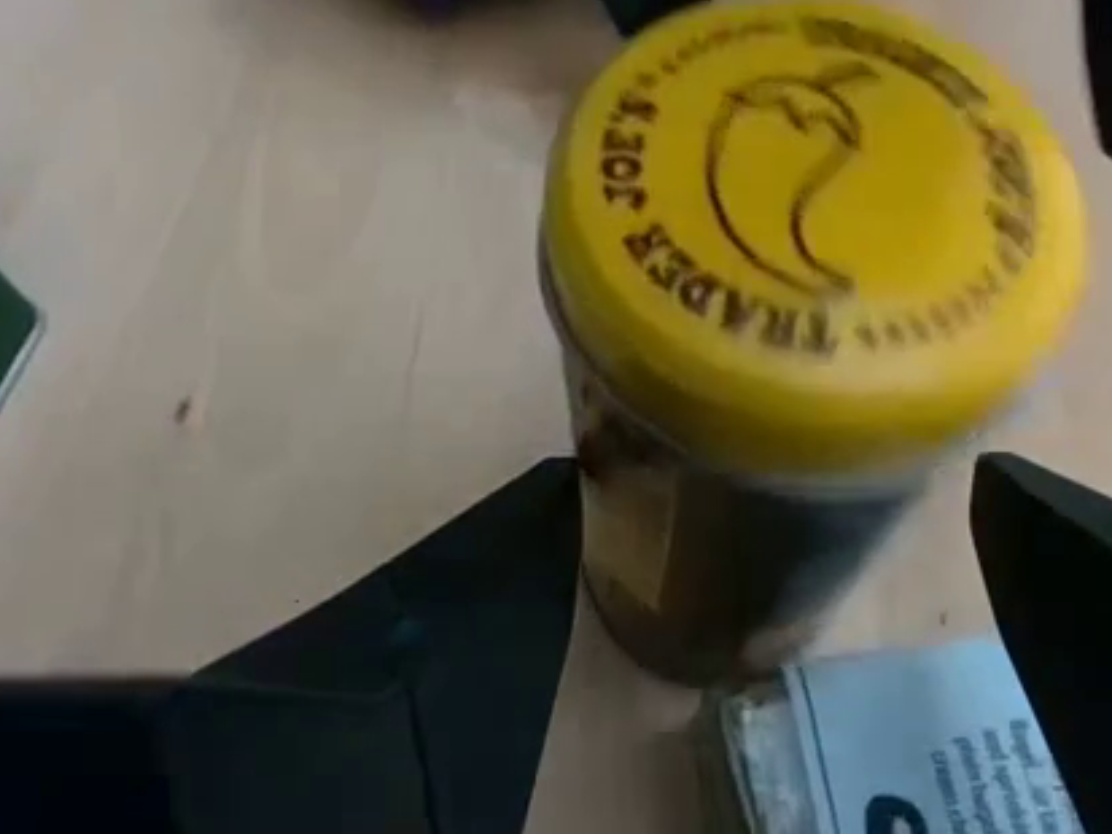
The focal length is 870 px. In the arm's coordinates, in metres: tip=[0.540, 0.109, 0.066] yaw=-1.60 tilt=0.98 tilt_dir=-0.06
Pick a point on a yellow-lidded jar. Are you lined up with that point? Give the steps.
Yellow-lidded jar: at (814, 230)
Where the gripper would land if lowered vertically: (771, 494)
Error right in the picture ≈ -0.002 m
Error up in the picture ≈ 0.003 m
Picture right, in the arm's axes = (cos(yaw), sin(yaw)) = (cos(-1.60), sin(-1.60)) = (-0.029, -1.000)
Picture up, in the arm's axes = (-sin(yaw), cos(yaw)) = (1.000, -0.029)
Move = error right × picture right + error up × picture up = -0.002 × (-0.029, -1.000) + 0.003 × (1.000, -0.029) = (0.003, 0.002) m
Goal = tip + move = (0.540, 0.109) + (0.003, 0.002) = (0.543, 0.111) m
Distance to move = √(0.003² + 0.002²) = 0.004 m
Lined up (within 0.02 m)? 0.004 < 0.02, so yes
